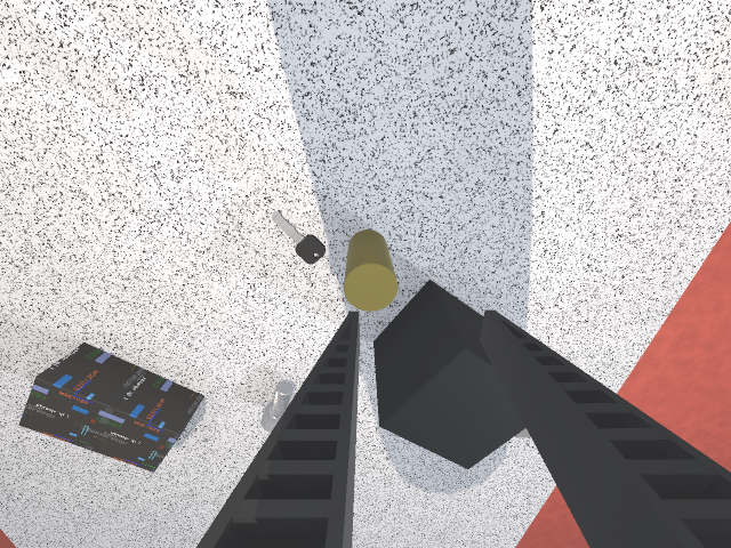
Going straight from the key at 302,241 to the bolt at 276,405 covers 6.4 inches.
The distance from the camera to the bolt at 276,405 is 10.3 inches.
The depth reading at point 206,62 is 6.6 inches.
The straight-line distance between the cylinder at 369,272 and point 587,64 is 7.4 inches.
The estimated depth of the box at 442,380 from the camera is 6.4 inches.
